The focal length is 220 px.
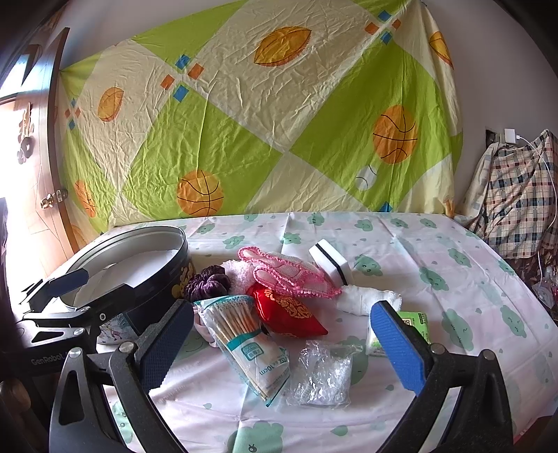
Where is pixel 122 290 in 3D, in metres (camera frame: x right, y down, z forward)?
(-0.116, 0.037, 0.121)

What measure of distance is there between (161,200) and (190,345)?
1.671ft

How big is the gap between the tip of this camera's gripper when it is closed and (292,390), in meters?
0.095

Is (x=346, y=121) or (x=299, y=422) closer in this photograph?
(x=299, y=422)

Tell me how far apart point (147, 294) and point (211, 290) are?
88 mm

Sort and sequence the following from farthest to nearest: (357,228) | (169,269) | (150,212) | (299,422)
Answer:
(150,212) → (357,228) → (169,269) → (299,422)

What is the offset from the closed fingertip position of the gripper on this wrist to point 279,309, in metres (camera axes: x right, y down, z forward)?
(-0.002, 0.030, 0.066)

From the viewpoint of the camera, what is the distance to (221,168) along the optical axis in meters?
0.521

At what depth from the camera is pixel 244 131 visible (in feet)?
1.550

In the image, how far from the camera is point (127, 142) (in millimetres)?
482

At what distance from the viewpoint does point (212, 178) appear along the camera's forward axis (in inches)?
21.11

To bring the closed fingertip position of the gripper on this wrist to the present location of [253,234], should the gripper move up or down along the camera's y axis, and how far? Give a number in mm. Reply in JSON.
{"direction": "up", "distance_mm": 49}

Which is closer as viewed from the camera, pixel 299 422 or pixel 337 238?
pixel 299 422

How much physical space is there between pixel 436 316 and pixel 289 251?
27.2cm

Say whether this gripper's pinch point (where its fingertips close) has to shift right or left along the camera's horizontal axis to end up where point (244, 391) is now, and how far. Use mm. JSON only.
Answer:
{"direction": "left", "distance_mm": 35}

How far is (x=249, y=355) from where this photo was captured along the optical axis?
159 mm

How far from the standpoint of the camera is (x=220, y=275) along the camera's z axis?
0.814 ft

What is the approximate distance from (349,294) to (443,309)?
0.140 m

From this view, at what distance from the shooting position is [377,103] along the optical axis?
0.422 meters

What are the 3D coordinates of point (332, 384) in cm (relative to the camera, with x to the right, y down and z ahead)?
(4.2, 12.0, 14.6)

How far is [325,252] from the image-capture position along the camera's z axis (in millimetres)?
269

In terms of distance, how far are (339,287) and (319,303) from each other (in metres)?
0.038

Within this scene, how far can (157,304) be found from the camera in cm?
23.6

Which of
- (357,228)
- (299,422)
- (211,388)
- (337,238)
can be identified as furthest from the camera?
(357,228)

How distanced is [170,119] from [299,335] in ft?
1.922

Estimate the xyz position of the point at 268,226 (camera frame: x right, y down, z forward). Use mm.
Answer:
(-30, -32, 517)

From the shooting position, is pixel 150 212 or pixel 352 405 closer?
pixel 352 405
